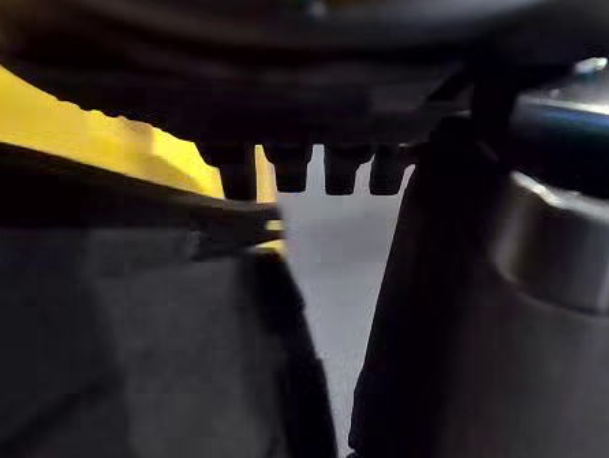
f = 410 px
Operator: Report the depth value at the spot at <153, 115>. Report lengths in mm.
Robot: Somewhere near 71 millimeters.
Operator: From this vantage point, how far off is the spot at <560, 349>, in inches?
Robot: I'd estimate 1.8 inches.
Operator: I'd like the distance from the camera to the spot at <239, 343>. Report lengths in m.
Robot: Somewhere near 0.113 meters.
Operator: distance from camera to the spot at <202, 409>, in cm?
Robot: I'd estimate 10.7 centimeters.
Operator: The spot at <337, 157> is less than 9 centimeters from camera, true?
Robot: no
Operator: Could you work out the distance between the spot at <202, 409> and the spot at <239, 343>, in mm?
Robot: 18 millimeters
